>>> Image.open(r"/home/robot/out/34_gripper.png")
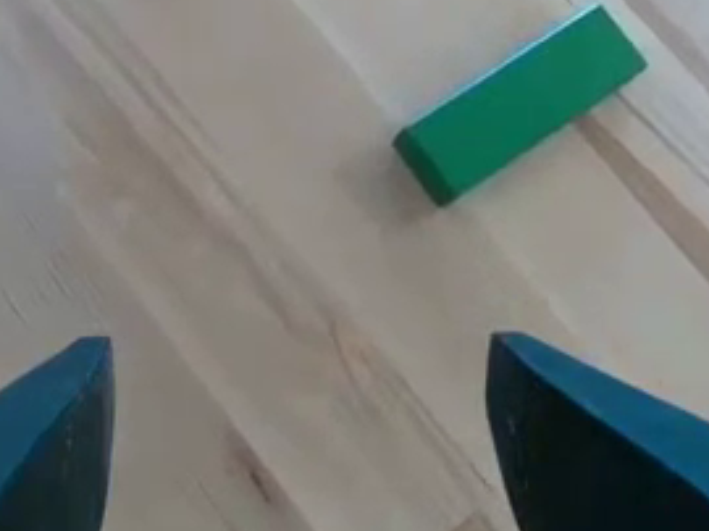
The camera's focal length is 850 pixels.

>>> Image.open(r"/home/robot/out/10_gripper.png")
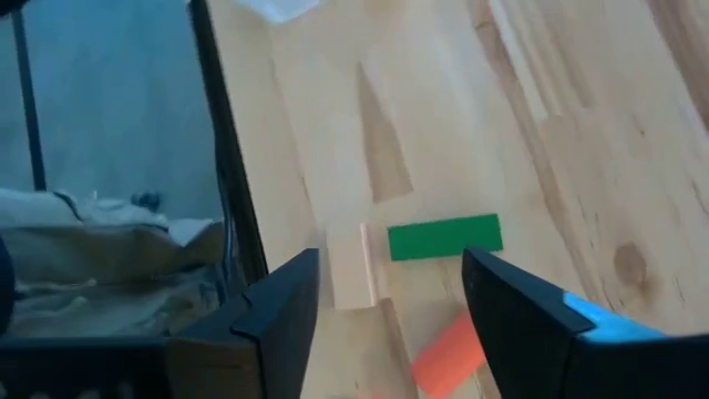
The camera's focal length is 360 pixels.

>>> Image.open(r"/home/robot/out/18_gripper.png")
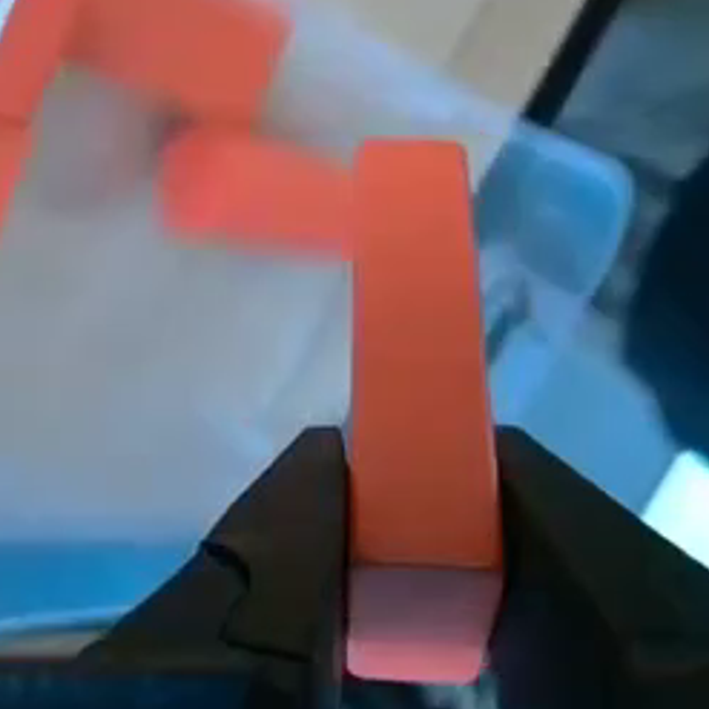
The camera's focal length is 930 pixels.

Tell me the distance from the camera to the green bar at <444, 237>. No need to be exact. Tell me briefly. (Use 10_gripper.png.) The green bar at <444, 237> sits 246 millimeters from the camera.
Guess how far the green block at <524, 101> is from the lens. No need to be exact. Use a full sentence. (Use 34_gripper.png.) The green block at <524, 101> is at a depth of 243 millimeters.
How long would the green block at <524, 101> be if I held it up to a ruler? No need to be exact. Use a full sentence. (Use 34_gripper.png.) Physically, the green block at <524, 101> is about 77 millimeters in length.
